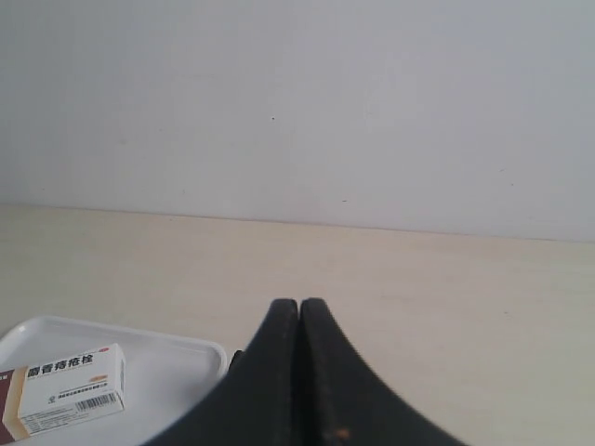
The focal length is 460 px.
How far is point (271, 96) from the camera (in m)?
0.57
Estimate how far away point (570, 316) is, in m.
0.47
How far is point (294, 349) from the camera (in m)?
0.09
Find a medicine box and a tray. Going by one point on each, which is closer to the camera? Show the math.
Medicine box: pixel (65, 391), depth ≈ 42.1 cm
Tray: pixel (178, 363), depth ≈ 47.0 cm
Compare the depths: 42.1 < 47.0
Closer to the camera: medicine box
